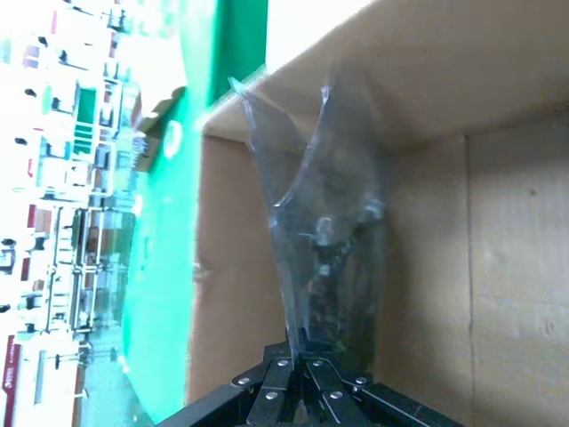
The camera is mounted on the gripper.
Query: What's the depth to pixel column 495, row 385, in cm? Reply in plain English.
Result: Pixel column 495, row 385 appears at a camera distance of 22.4 centimeters.
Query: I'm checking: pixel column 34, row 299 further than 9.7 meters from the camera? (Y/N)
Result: N.
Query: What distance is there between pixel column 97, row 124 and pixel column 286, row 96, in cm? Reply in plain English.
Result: Taking depth into account, pixel column 97, row 124 and pixel column 286, row 96 are 678.0 centimeters apart.
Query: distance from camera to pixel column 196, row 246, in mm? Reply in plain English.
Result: In camera coordinates, pixel column 196, row 246 has a depth of 249 millimeters.
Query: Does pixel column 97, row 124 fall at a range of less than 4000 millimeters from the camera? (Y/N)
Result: N.
